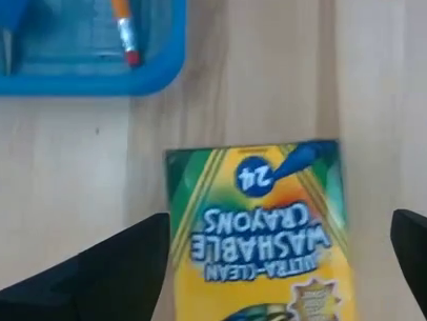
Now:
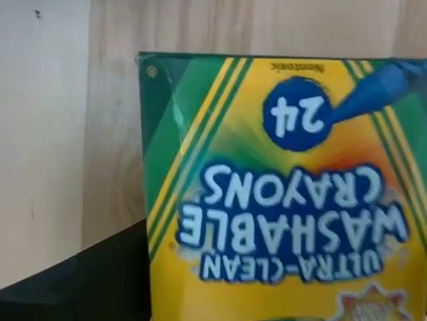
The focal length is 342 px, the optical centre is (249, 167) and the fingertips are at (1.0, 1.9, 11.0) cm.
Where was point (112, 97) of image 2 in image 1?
[143, 176]
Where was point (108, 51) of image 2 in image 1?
[139, 149]
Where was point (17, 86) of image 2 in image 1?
[83, 173]
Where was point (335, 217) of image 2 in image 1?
[283, 235]
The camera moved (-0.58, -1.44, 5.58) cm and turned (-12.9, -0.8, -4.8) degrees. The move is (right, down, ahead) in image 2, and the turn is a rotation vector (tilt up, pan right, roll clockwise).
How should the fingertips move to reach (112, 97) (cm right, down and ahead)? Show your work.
Same point in image 1: (143, 176)
Lens distortion: small
Corrected for the turn = (143, 176) rotated by (12.9, 0.8, 4.8) degrees = (149, 89)
Shift in x = 149 − 112 = 37 px
Pixels from centre = 149 − 249 = -100 px
Depth = (focal length × move right − pixels from centre × move ahead) / shift = (342 × (-0.58) − (-100) × 5.58) / 37 = (-198.36 − (-558)) / 37 = 359.64 / 37 = 9.7 cm
Right of the camera = (x − centre x) × depth / focal length = (112 − 249) × 9.7 / 342 = -3.9 cm
Down from the camera = (y − centre y) × depth / focal length = (97 − 167) × 9.7 / 342 = -2.0 cm
From the fingertips = (right, down, depth) − fingertips = (-3.9, -2.0, 9.7) − (1.0, 1.9, 11.0) = (-4.9, -3.9, -1.3) cm
Would closing now pinch that exact spot? no
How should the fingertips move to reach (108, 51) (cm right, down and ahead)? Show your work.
Same point in image 1: (139, 149)
Lens distortion: small
Corrected for the turn = (139, 149) rotated by (12.9, 0.8, 4.8) degrees = (145, 60)
Shift in x = 145 − 108 = 37 px
Pixels from centre = 145 − 249 = -104 px
Depth = (focal length × move right − pixels from centre × move ahead) / shift = (342 × (-0.58) − (-104) × 5.58) / 37 = (-198.36 − (-580.32)) / 37 = 381.96 / 37 = 10.3 cm
Right of the camera = (x − centre x) × depth / focal length = (108 − 249) × 10.3 / 342 = -4.2 cm
Down from the camera = (y − centre y) × depth / focal length = (51 − 167) × 10.3 / 342 = -3.5 cm
From the fingertips = (right, down, depth) − fingertips = (-4.2, -3.5, 10.3) − (1.0, 1.9, 11.0) = (-5.2, -5.4, -0.7) cm
Would closing now pinch that exact spot? no
